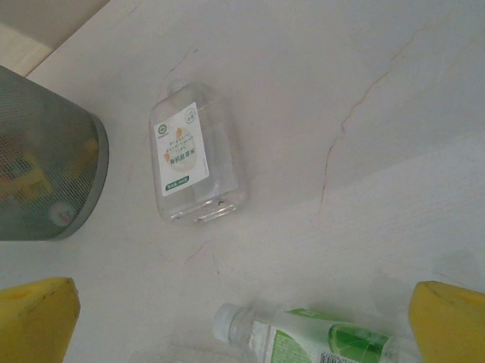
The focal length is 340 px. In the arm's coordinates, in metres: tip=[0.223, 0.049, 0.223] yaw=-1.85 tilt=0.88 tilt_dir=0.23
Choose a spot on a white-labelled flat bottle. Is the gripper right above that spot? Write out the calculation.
White-labelled flat bottle: pixel (191, 154)
Where the gripper would land: (376, 279)
Error right in the picture ≈ -0.156 m
Error up in the picture ≈ 0.119 m
Picture right, in the arm's axes = (cos(yaw), sin(yaw)) = (cos(-1.85), sin(-1.85)) = (-0.276, -0.961)
Picture up, in the arm's axes = (-sin(yaw), cos(yaw)) = (0.961, -0.276)
Move = error right × picture right + error up × picture up = -0.156 × (-0.276, -0.961) + 0.119 × (0.961, -0.276) = (0.157, 0.117) m
Target = tip + move = (0.223, 0.049) + (0.157, 0.117) = (0.380, 0.166) m
Distance to move = √(0.157² + 0.117²) = 0.196 m
Lined up (within 0.02 m)? 0.196 ≥ 0.02, so no
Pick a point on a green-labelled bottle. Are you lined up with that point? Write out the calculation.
Green-labelled bottle: pixel (325, 342)
Where the gripper would land: (376, 279)
Error right in the picture ≈ -0.028 m
Error up in the picture ≈ -0.040 m
Picture right, in the arm's axes = (cos(yaw), sin(yaw)) = (cos(-1.85), sin(-1.85)) = (-0.276, -0.961)
Picture up, in the arm's axes = (-sin(yaw), cos(yaw)) = (0.961, -0.276)
Move = error right × picture right + error up × picture up = -0.028 × (-0.276, -0.961) + (-0.040) × (0.961, -0.276) = (-0.031, 0.038) m
Target = tip + move = (0.223, 0.049) + (-0.031, 0.038) = (0.192, 0.087) m
Distance to move = √((-0.031)² + 0.038²) = 0.049 m
Lined up (within 0.02 m)? 0.049 ≥ 0.02, so no
